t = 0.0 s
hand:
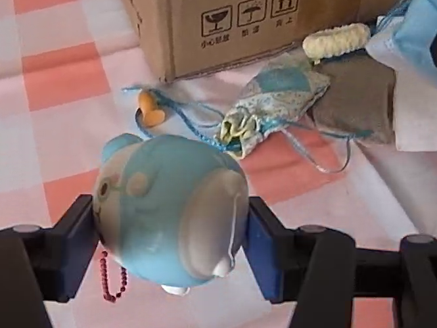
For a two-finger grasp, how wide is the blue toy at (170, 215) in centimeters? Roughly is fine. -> 4
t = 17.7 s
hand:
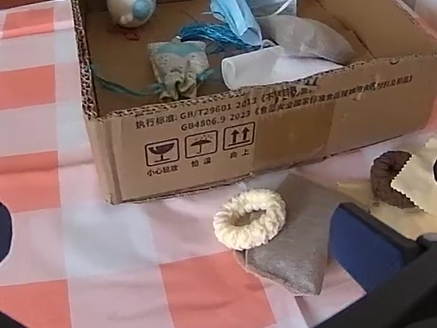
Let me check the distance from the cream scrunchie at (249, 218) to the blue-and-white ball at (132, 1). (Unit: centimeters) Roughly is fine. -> 23
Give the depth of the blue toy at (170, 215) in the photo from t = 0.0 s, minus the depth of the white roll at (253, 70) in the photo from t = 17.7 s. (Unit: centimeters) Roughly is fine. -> -25
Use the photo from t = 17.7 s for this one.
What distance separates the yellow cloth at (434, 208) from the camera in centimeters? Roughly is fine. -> 28
